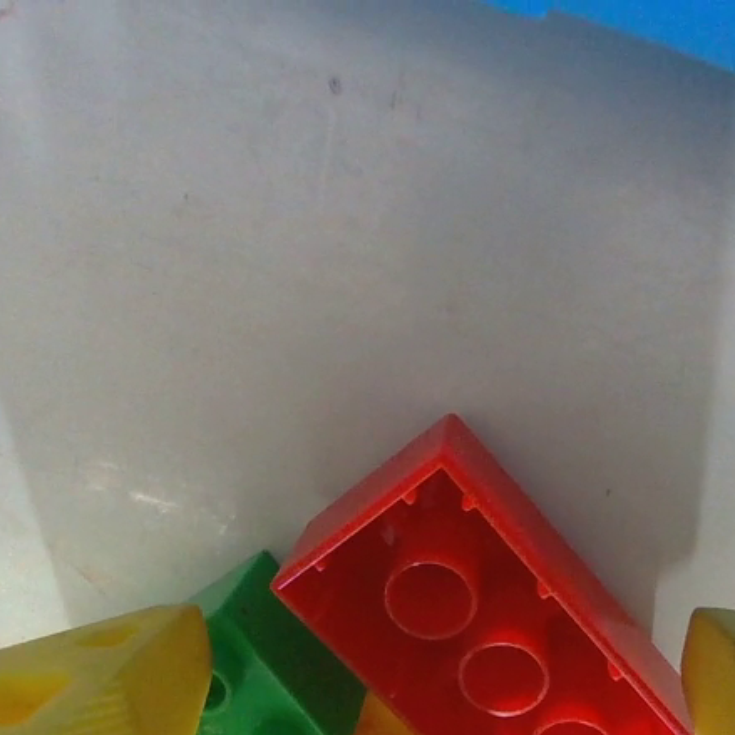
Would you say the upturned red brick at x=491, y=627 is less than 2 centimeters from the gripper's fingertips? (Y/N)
Y
